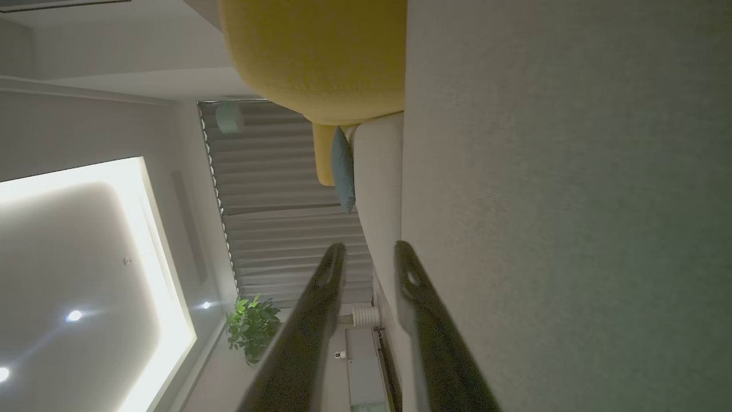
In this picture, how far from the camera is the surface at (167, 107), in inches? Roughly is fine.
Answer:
Roughly 129 inches.
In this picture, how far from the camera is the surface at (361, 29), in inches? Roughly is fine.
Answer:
Roughly 19 inches.
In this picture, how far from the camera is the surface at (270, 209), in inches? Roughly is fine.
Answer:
Roughly 156 inches.
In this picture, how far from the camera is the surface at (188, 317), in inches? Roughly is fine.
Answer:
Roughly 132 inches.
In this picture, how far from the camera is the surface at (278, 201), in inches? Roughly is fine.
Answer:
Roughly 156 inches.
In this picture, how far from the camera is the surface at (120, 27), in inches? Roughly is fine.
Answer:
Roughly 60 inches.
